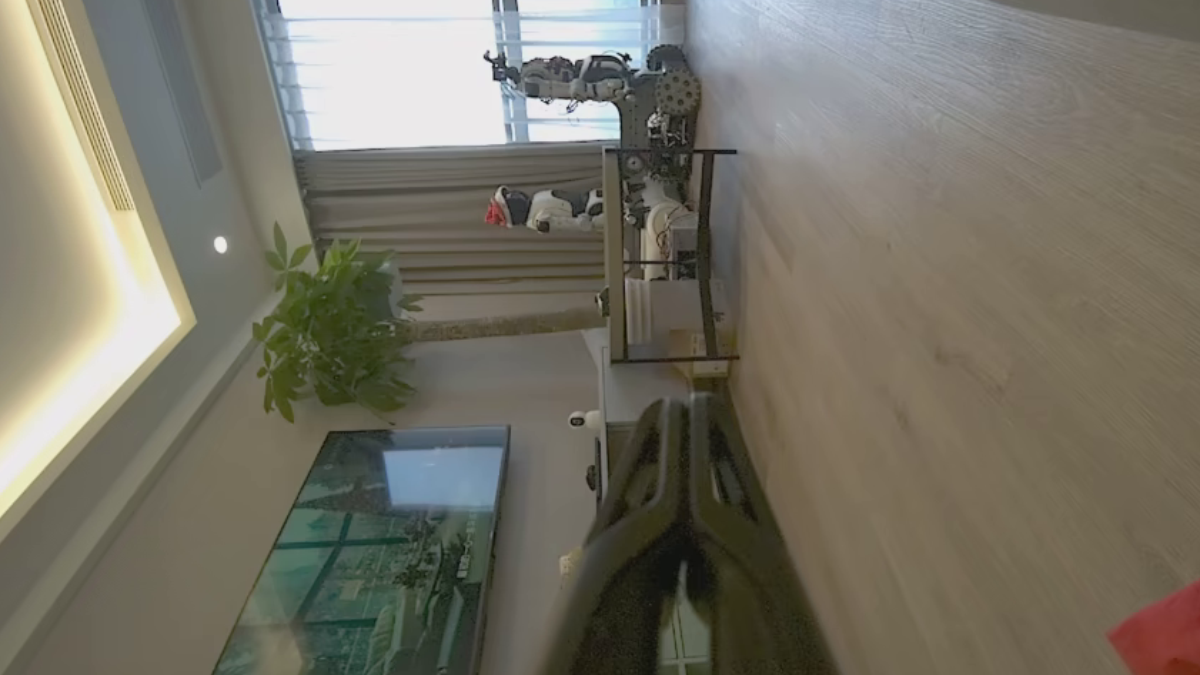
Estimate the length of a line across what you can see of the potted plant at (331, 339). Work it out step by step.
True size: about 80.0 cm
Edges: (324, 249), (337, 406)
Apparent size = sqrt((337 - 324)^2 + (406 - 249)^2) = 158 px
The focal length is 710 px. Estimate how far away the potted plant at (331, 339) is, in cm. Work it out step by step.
Depth = focal length * true size / apparent size = 710 * 80.0 / 158 = 359.5 cm
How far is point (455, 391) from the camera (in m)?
3.411
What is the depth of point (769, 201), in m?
2.066
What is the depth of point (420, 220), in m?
3.894
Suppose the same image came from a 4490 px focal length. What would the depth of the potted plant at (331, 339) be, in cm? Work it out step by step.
Depth = focal length * true size / apparent size = 4490 * 80.0 / 158 = 2273.4 cm
